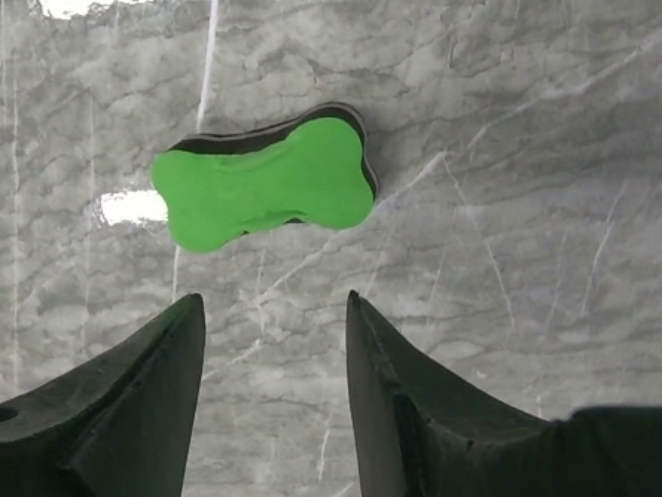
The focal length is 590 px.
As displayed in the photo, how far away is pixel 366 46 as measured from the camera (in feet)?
0.600

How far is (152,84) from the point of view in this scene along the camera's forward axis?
201mm

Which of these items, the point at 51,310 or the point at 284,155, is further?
the point at 51,310

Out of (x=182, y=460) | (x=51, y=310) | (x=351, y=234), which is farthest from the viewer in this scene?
(x=51, y=310)

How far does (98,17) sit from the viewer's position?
19.4cm

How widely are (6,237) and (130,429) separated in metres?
0.194

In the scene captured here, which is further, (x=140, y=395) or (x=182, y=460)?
(x=182, y=460)

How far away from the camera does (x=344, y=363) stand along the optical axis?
0.775 ft

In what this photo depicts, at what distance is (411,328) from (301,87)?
0.319ft

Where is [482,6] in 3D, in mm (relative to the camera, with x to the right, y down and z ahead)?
(44, -71, 172)

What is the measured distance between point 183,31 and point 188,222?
6.4 centimetres

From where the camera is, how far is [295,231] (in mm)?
215

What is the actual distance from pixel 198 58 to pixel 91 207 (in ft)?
0.255

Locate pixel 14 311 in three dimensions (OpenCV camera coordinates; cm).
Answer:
(-14.6, 2.9, 26.0)

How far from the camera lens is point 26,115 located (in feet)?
0.708

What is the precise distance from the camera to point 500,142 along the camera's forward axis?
188 millimetres

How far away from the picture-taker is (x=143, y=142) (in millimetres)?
211

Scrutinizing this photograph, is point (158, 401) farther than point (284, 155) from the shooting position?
No

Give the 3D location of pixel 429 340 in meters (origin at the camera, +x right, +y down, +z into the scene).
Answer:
(0.037, 0.034, 0.224)

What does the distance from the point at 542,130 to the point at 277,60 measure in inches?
3.41

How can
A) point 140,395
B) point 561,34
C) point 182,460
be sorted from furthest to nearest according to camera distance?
point 561,34 → point 182,460 → point 140,395

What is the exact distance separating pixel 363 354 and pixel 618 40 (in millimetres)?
124

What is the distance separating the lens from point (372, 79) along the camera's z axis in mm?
187
